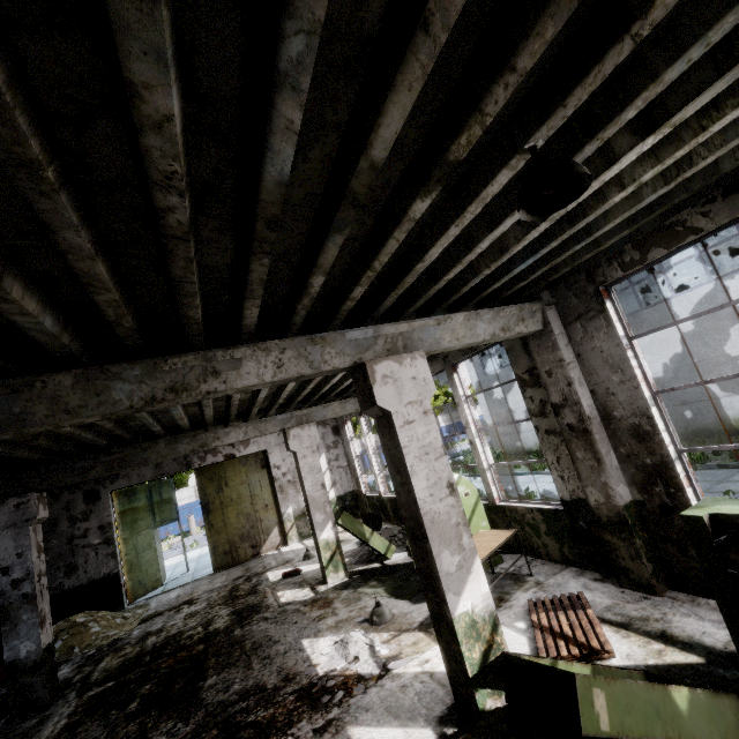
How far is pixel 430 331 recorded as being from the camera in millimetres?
4852

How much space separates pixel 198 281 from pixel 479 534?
21.5ft

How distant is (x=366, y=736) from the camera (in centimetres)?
404

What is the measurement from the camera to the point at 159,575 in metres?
14.0

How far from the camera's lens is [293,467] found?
15.5 metres

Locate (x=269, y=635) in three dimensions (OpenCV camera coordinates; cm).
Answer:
(-194, 517, 718)

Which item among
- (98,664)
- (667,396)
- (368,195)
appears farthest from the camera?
(667,396)

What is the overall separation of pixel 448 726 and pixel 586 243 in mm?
5462

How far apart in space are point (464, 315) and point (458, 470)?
673 inches

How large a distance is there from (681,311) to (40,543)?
19102 mm

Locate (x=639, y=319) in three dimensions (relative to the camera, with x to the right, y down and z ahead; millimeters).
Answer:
(10170, -1895, 13938)

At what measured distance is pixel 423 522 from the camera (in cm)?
407

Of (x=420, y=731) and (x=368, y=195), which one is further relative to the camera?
(x=420, y=731)

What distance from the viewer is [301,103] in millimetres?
1605

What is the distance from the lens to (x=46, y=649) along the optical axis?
7.10m

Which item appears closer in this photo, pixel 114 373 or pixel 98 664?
pixel 114 373

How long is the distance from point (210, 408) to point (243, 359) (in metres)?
3.94

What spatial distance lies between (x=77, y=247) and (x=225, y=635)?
8.62 meters

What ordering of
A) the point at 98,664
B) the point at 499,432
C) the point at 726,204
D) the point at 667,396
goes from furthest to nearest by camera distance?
the point at 499,432 → the point at 667,396 → the point at 98,664 → the point at 726,204

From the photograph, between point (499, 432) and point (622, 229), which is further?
point (499, 432)

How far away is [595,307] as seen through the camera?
17.2ft

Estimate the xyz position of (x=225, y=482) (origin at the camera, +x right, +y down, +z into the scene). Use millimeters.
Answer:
(-5717, 4477, 14695)

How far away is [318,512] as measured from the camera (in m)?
9.41
